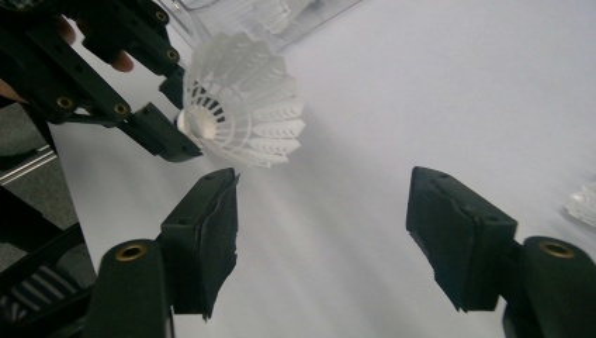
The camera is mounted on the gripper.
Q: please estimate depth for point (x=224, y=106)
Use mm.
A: 167 mm
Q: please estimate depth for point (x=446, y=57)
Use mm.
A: 278 mm
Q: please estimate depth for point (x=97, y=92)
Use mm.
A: 141 mm
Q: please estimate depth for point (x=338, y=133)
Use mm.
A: 251 mm
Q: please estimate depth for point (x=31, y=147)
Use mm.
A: 1145 mm
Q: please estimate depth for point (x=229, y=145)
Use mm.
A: 166 mm
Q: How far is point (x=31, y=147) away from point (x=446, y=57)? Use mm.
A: 1432 mm
